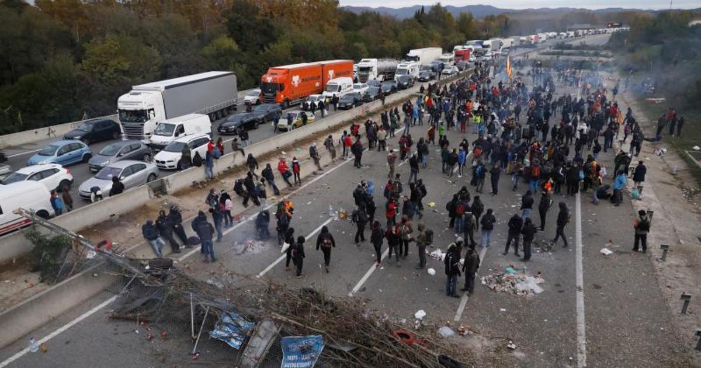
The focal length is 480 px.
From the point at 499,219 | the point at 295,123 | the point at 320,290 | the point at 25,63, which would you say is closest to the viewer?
the point at 320,290

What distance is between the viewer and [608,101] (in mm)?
37906

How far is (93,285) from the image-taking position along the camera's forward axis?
10.8 metres

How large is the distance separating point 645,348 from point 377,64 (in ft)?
138

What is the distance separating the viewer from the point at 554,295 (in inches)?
421

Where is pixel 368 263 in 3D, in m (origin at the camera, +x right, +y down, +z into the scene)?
(0.46, 2.05, 12.32)

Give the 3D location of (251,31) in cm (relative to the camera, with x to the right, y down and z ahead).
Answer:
(-1132, -1740, 5478)

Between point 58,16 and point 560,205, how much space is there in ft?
200

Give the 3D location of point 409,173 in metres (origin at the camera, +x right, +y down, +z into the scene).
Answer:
(2.50, -0.43, 20.19)

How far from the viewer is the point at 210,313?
912cm

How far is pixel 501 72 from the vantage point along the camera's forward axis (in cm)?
5253

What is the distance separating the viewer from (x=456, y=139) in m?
26.1

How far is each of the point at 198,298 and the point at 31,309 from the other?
135 inches

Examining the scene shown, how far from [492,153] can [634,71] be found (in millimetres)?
45618

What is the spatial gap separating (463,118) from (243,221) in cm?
1597

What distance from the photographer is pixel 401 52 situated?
74.9 m

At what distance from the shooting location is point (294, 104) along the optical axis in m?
36.1

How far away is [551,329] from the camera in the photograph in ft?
30.9

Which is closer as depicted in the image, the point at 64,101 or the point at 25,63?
the point at 64,101

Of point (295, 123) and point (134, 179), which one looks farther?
point (295, 123)

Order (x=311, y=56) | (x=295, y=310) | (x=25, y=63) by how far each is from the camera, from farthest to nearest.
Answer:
(x=311, y=56) → (x=25, y=63) → (x=295, y=310)

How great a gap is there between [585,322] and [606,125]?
20.9 m

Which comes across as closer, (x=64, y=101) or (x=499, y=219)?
(x=499, y=219)
